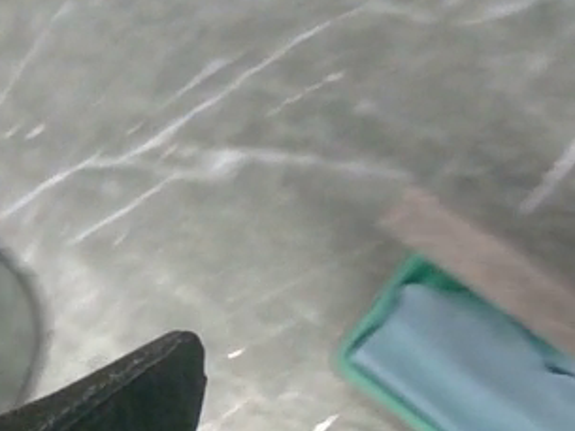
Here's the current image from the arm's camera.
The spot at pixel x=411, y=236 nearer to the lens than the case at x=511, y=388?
yes

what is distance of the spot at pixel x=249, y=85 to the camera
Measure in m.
0.374 m

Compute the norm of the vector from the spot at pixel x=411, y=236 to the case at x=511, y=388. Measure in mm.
100 mm

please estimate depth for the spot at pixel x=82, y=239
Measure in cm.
39.2 cm

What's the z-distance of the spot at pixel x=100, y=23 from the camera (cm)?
40.3 cm

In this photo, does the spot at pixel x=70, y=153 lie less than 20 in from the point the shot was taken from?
yes

